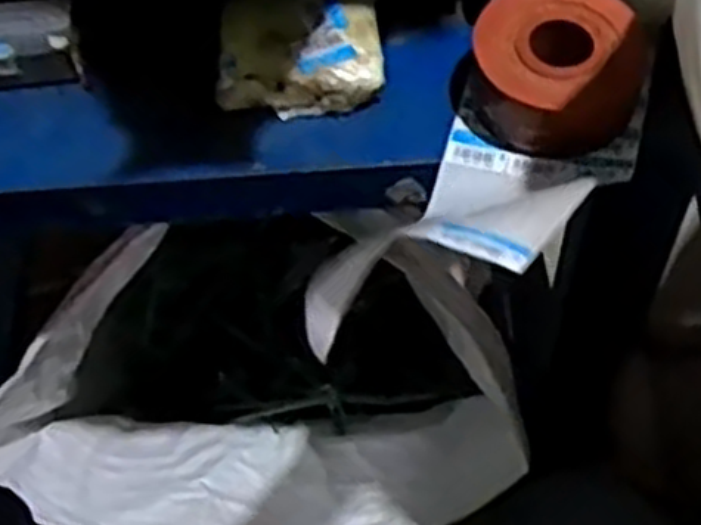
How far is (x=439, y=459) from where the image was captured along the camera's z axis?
0.948 metres

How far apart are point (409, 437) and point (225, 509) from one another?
0.199 m

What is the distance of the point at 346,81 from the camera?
0.605 m

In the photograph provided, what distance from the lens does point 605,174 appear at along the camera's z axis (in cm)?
59.6

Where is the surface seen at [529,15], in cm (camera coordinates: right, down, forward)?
(10.5, -14.5, 60.4)

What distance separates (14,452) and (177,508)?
141 mm

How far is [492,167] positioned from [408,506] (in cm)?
38.5

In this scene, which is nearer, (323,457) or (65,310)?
(65,310)

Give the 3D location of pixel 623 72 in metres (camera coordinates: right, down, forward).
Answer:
(0.162, -0.113, 0.610)

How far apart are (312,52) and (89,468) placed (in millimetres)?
455

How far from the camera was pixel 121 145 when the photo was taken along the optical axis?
61.5 cm

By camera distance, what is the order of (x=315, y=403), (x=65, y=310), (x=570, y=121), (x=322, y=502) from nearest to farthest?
(x=570, y=121)
(x=65, y=310)
(x=322, y=502)
(x=315, y=403)

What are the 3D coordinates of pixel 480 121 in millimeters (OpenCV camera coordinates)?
(79, -85, 623)

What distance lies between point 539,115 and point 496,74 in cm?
3.5

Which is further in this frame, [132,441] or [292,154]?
[132,441]

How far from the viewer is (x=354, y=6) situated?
0.642 m

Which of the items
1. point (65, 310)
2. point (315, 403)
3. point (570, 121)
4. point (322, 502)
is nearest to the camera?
point (570, 121)

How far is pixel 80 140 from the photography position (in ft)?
2.023

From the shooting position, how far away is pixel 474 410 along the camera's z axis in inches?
39.11

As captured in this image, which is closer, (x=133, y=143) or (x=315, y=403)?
(x=133, y=143)

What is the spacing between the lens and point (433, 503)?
88.0cm

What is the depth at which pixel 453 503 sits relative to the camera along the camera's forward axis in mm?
870

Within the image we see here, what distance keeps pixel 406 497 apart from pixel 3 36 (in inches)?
19.71
